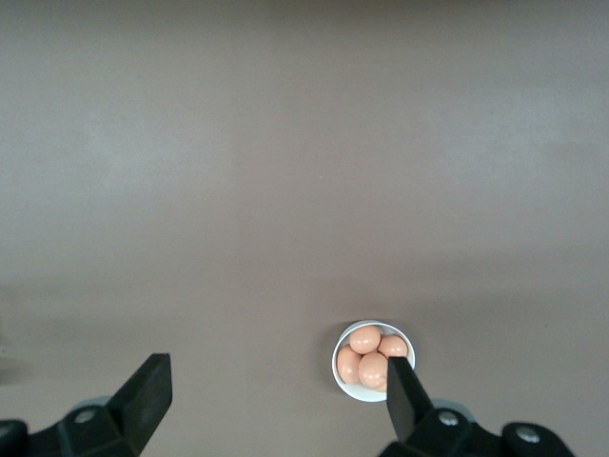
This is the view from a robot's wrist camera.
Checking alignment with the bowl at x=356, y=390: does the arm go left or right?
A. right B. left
A.
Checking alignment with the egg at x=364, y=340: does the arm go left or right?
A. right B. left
A.
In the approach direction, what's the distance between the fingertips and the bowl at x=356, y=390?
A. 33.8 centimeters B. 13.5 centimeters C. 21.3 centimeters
A.
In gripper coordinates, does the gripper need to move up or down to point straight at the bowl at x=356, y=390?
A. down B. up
A.
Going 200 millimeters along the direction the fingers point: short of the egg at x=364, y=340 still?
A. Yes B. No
A.
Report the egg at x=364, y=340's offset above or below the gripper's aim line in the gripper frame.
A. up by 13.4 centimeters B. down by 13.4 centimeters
B.
